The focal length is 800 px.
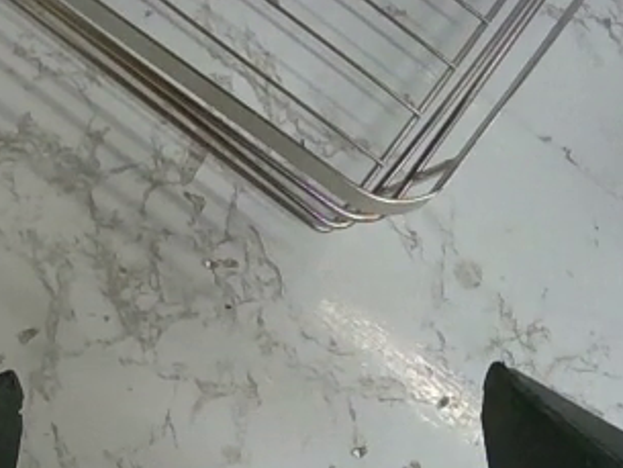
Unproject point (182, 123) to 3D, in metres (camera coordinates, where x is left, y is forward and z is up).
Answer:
(0.058, 0.359, 0.049)

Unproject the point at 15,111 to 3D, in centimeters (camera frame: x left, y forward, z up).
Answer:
(12.9, 34.5, 5.3)

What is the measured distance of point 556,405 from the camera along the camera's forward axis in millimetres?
122

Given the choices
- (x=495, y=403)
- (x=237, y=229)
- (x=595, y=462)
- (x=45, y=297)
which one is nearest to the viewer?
(x=595, y=462)

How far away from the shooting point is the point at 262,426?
0.33 m

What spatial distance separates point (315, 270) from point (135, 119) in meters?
0.10

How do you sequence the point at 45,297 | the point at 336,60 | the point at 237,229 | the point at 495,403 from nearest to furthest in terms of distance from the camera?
the point at 495,403
the point at 45,297
the point at 237,229
the point at 336,60

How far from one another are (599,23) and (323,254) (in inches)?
7.51

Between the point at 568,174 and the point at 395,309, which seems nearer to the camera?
the point at 395,309

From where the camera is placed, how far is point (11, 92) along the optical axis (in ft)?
1.14

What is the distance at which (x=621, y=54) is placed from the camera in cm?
41.8

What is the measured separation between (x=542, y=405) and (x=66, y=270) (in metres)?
0.25

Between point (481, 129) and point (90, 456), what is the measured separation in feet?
0.76

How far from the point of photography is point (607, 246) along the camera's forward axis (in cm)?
39.0

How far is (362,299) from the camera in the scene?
14.06 inches

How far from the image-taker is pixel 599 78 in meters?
0.41

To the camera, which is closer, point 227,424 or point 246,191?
point 227,424

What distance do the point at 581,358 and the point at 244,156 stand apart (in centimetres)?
18.0

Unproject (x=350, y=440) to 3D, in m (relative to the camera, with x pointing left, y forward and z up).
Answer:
(-0.016, 0.341, -0.089)

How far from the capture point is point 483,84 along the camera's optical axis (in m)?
0.39

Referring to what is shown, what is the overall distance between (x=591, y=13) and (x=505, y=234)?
12.9 centimetres

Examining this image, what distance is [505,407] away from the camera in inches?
5.34

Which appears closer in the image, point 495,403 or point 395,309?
point 495,403
